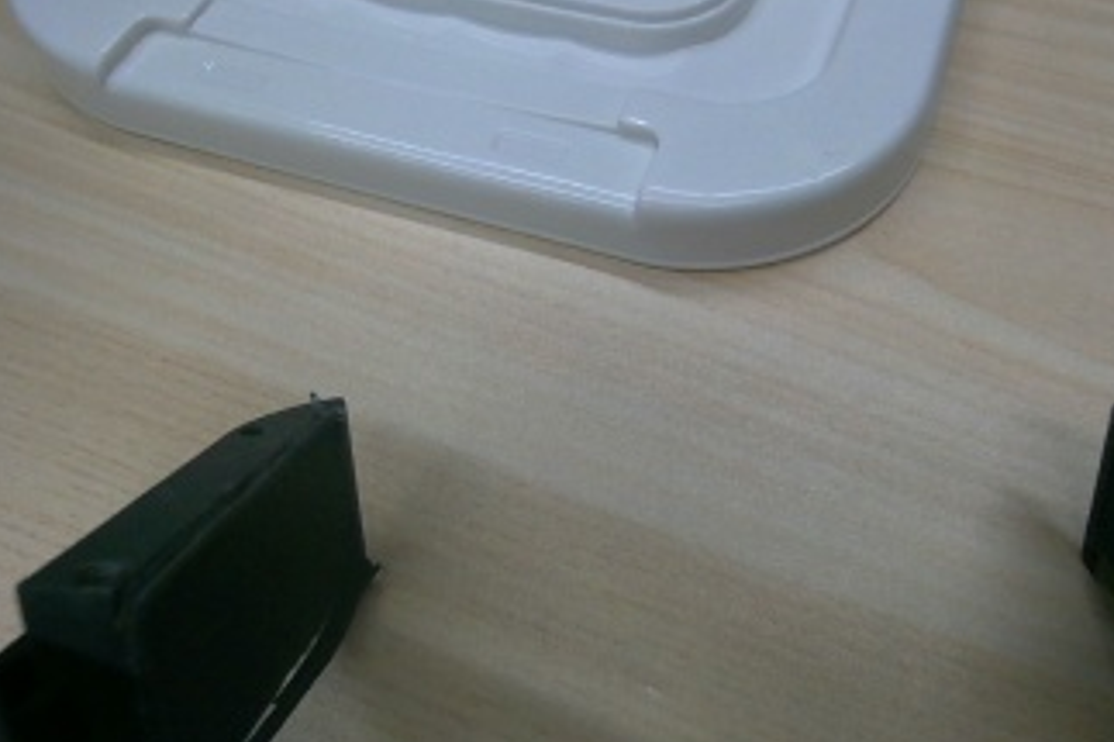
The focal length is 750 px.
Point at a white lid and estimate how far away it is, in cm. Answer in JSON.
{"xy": [663, 112], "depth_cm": 11.6}
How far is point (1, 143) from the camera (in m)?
0.131
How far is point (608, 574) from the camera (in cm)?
9.6
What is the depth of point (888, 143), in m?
0.114
